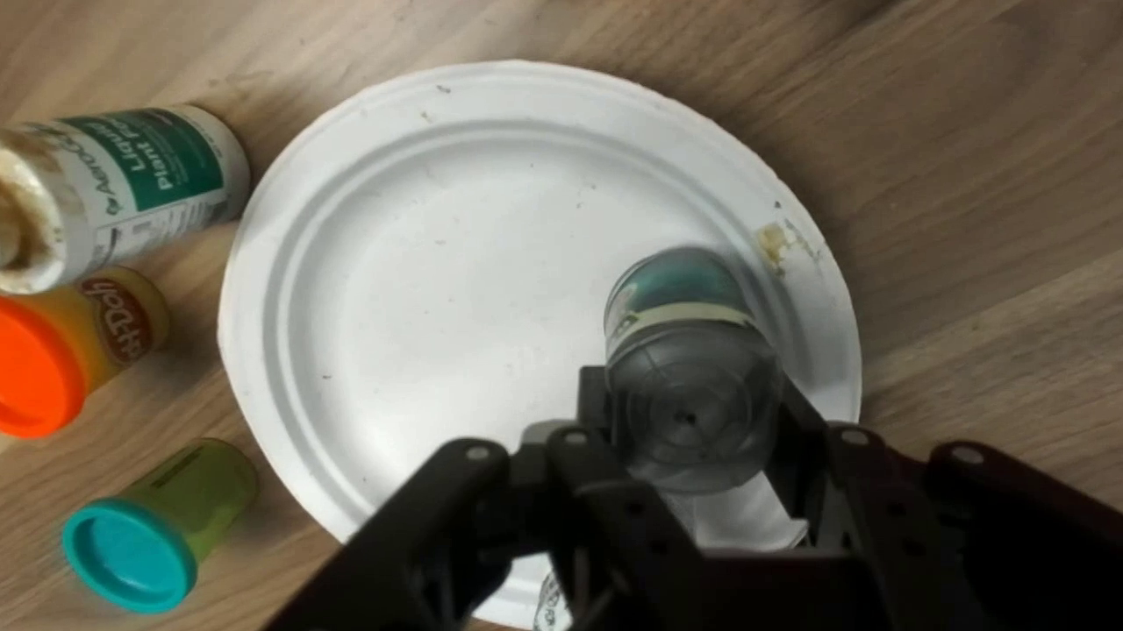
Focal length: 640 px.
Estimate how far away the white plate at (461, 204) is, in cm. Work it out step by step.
Real size ≈ 20.2 cm
Opposite edges: (220, 344), (803, 207)
Size in the image = √((803 − 220)² + (344 − 207)²) = 599 px
Depth = focal length × real size / size in the image = 640 × 20.2 / 599 = 21.6 cm
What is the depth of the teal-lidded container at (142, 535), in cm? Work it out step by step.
Real size ≈ 4.3 cm
Opposite edges: (140, 479), (197, 574)
Size in the image = √((197 − 140)² + (574 − 479)²) = 111 px
Depth = focal length × real size / size in the image = 640 × 4.3 / 111 = 24.8 cm
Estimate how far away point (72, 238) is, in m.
0.162
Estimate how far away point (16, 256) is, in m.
0.160
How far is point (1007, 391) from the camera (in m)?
0.207
